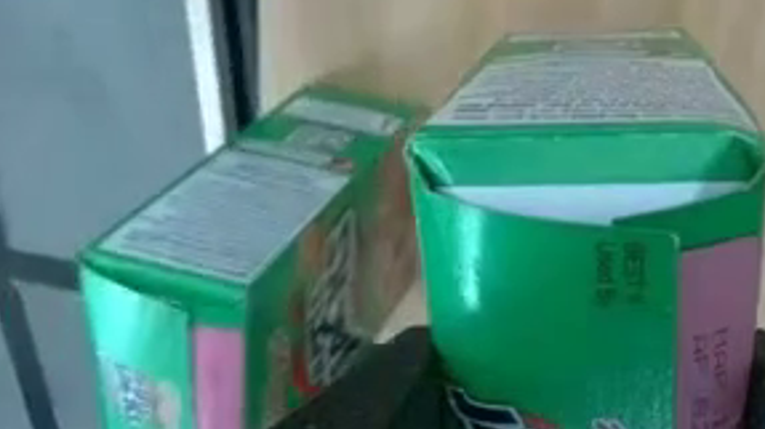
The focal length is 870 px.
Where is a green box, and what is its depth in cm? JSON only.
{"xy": [593, 153], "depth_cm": 9.0}
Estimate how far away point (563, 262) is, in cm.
9.0
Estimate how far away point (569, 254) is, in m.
0.090
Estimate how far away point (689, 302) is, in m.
0.092
